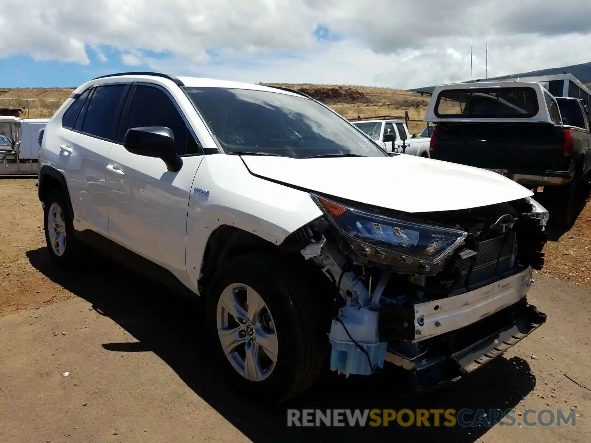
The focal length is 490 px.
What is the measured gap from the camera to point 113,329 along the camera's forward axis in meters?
3.84

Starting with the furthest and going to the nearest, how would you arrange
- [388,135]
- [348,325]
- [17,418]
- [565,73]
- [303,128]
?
1. [565,73]
2. [388,135]
3. [303,128]
4. [17,418]
5. [348,325]

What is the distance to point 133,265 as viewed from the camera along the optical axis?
3861 millimetres

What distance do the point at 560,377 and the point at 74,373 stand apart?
328 centimetres

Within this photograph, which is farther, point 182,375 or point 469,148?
point 469,148

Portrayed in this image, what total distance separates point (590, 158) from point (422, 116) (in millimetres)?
40343

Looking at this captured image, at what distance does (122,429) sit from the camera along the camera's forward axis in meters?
2.66

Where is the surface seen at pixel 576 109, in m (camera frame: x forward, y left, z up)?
(9.48, -5.46, 2.18)

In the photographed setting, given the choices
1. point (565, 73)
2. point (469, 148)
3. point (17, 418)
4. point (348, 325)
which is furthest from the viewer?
point (565, 73)

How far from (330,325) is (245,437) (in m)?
0.79

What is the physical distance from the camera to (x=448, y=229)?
2.39 meters

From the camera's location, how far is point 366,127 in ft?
45.3

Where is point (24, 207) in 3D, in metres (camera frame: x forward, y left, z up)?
(9.17, 5.10, 0.26)

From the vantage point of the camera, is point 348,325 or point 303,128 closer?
point 348,325

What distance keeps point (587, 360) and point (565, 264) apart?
98.9 inches

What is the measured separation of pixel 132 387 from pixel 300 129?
2137 millimetres

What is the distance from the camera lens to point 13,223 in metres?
7.60

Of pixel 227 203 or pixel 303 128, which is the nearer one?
pixel 227 203

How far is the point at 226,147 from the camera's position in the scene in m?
3.16

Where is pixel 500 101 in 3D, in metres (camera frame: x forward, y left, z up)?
(7.37, -3.11, 1.82)

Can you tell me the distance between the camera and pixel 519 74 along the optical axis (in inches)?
656

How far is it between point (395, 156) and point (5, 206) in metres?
8.28

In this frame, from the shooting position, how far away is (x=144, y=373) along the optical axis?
3217mm
